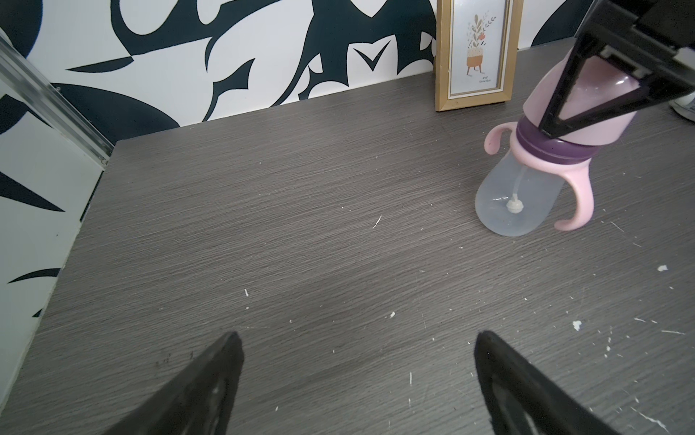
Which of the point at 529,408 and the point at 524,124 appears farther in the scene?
the point at 524,124

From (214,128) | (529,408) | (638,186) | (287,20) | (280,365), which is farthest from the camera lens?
(214,128)

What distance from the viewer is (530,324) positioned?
0.258 meters

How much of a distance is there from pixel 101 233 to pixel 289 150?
0.997 ft

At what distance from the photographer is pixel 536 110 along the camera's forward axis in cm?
20.0

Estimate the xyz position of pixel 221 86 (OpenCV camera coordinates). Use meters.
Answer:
(-0.269, -0.231, 0.488)

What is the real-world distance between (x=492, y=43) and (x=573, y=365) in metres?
0.464

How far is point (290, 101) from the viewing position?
54.7 centimetres

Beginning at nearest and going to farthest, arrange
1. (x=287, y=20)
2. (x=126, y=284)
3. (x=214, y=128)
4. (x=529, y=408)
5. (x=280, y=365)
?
(x=529, y=408) < (x=280, y=365) < (x=126, y=284) < (x=287, y=20) < (x=214, y=128)

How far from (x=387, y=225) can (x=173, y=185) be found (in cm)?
36.8

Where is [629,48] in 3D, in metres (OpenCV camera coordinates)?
(0.152, -0.083, 0.133)

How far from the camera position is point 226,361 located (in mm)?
83

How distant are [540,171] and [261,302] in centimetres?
32.5

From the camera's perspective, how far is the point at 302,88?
53.8cm

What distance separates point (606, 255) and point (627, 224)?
6.5 centimetres

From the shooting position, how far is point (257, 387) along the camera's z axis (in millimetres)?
240

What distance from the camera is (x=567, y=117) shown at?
18.4 centimetres

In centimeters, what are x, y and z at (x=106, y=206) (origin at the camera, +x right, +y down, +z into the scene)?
(-40.5, -0.4, 39.5)

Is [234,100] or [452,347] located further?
[234,100]

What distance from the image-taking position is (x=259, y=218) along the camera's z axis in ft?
1.176

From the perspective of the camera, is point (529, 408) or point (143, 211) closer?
point (529, 408)

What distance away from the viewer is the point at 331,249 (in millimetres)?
322

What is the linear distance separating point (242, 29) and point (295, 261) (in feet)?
1.343
